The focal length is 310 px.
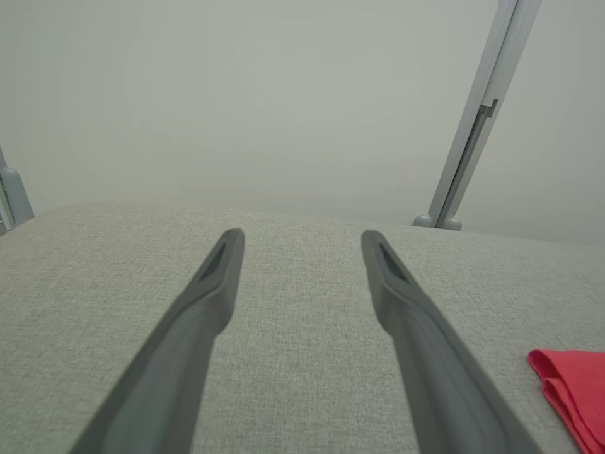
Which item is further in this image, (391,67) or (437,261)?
(391,67)

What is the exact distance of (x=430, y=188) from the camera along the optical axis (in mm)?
678

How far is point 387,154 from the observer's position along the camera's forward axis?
0.645m

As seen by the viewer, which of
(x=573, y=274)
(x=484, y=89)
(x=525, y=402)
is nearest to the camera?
(x=525, y=402)

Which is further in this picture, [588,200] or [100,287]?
[588,200]

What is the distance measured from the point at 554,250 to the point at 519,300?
6.37 inches

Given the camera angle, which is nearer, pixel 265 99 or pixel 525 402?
pixel 525 402

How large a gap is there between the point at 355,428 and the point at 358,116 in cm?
55.3

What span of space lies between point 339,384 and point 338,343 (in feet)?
0.103

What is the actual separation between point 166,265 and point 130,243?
6.2 centimetres

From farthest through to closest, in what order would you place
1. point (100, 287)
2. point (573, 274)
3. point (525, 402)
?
point (573, 274) > point (100, 287) > point (525, 402)

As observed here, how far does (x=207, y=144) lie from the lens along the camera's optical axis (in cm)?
66.3

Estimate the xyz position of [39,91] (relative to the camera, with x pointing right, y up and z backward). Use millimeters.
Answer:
(-548, 283, -629)

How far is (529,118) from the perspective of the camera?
585 mm

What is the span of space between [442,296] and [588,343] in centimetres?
11.8

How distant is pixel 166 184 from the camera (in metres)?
0.721

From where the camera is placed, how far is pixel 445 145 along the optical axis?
2.058ft

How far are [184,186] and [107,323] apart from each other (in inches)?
20.93

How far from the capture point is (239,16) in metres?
0.535

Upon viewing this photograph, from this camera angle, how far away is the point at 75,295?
25.2cm

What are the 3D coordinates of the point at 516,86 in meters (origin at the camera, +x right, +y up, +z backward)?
(0.407, 0.267, -0.558)

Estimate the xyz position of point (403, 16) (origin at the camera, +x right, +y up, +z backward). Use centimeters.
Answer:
(17.6, 36.7, -51.4)

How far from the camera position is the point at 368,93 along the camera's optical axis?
586 mm
